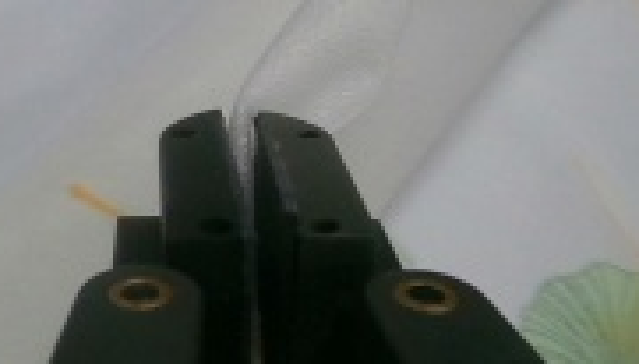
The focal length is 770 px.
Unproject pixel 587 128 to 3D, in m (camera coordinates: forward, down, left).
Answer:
(0.234, -0.015, -0.074)

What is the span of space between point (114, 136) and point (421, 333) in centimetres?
10.9

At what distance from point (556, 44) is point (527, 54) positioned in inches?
0.52

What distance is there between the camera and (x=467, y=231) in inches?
7.70

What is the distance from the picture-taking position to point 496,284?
19.1 cm

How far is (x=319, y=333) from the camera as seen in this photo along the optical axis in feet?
0.282

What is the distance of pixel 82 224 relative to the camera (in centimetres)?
15.2

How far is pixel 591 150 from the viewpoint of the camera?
0.754 ft

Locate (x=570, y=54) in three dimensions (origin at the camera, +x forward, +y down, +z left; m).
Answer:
(0.247, -0.038, -0.073)

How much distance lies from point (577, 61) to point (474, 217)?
0.076 metres

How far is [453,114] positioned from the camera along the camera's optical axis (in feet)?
0.697

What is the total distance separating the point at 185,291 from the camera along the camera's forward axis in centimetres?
7.8

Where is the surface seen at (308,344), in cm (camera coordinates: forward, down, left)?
(8.6, 1.8, 0.1)

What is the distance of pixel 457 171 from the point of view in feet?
0.670

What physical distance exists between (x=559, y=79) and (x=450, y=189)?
0.063m

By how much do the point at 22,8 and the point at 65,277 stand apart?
0.069 meters

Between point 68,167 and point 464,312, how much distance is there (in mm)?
106

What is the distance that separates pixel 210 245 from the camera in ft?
0.280
